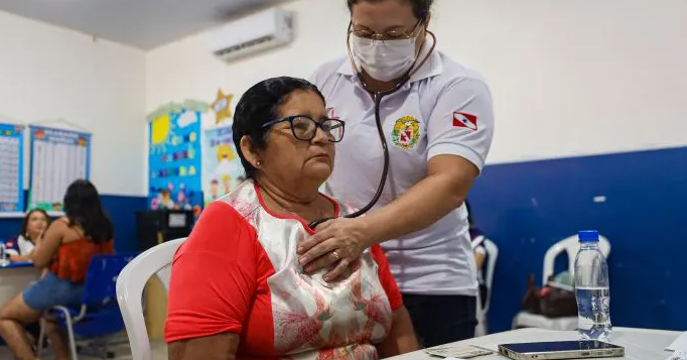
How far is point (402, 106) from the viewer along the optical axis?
1370 millimetres

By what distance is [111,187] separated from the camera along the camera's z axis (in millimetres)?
5477

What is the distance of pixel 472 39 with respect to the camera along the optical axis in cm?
371

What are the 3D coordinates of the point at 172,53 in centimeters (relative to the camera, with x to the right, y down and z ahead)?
(-162, -119, 560)

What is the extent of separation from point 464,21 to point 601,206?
1.44m

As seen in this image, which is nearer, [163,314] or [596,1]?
[596,1]

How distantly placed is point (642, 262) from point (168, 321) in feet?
8.96

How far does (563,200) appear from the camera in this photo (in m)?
3.25

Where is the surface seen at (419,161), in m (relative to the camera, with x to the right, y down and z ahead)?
(0.17, -0.04, 1.35)

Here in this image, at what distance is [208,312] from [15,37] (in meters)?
4.82

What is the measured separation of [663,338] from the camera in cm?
113

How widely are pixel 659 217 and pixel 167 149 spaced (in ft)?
13.7

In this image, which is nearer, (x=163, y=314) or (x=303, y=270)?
(x=303, y=270)

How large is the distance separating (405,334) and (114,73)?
5.05 metres

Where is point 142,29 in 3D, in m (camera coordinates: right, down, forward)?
(-1.78, -1.33, 5.24)

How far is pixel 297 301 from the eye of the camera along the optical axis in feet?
3.40

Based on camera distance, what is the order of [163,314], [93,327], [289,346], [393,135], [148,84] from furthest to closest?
[148,84], [163,314], [93,327], [393,135], [289,346]

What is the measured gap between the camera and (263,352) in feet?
3.38

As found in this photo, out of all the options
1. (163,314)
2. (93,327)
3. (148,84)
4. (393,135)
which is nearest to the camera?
(393,135)

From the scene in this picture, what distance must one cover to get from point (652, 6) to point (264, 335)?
115 inches

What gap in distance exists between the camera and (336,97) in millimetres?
1452

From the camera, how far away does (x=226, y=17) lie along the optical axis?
4.98m
